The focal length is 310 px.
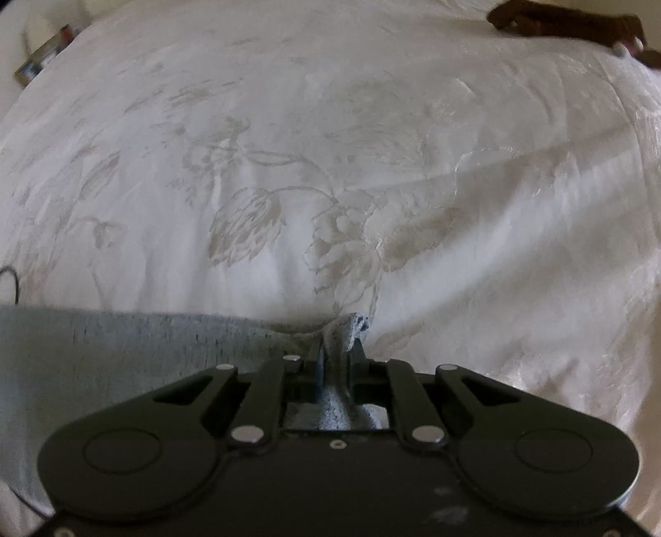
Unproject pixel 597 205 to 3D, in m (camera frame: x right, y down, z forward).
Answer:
(0.207, -0.057, 0.174)

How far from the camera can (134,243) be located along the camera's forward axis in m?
0.223

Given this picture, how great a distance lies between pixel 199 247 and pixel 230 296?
52 mm

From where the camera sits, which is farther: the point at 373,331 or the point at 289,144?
the point at 289,144

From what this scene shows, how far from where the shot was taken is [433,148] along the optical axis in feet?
0.765

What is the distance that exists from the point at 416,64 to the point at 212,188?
277mm

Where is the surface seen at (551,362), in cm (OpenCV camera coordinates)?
(14.2, 5.7, 16.2)

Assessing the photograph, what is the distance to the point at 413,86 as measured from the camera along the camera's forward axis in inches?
10.81

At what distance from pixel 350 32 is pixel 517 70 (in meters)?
0.252

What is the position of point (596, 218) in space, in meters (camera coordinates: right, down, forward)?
(0.202, -0.046, 0.173)

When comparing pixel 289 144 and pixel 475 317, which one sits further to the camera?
pixel 289 144

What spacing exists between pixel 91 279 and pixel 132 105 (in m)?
0.277

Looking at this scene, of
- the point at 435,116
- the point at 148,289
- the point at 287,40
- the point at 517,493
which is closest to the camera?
the point at 517,493

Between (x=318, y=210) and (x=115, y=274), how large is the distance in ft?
0.592

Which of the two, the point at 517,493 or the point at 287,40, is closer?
the point at 517,493

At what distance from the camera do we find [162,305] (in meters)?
0.190

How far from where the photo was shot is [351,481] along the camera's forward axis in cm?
4.5

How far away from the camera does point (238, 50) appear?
357mm

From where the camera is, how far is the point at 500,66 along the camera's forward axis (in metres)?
0.270

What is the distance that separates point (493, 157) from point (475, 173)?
0.085ft

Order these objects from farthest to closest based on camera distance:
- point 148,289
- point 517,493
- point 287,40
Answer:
1. point 287,40
2. point 148,289
3. point 517,493

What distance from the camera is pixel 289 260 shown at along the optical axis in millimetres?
208

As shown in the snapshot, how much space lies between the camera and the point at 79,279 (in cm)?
21.1
